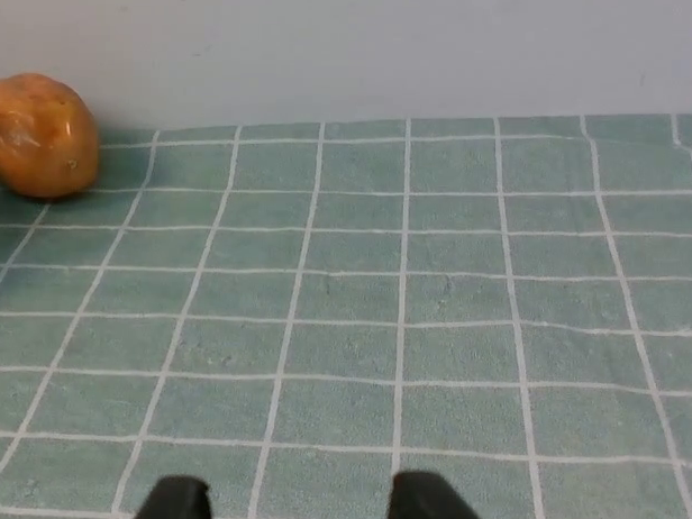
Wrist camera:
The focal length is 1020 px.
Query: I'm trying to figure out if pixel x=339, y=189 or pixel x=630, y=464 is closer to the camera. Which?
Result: Pixel x=630, y=464.
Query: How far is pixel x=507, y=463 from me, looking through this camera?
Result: Roughly 33.3 centimeters.
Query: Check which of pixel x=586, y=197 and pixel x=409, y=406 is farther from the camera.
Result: Pixel x=586, y=197.
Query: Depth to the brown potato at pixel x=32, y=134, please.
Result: Roughly 49.5 centimeters.
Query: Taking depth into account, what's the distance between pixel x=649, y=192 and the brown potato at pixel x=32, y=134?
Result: Roughly 29.7 centimeters.
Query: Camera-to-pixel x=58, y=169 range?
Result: Roughly 50.5 centimeters.
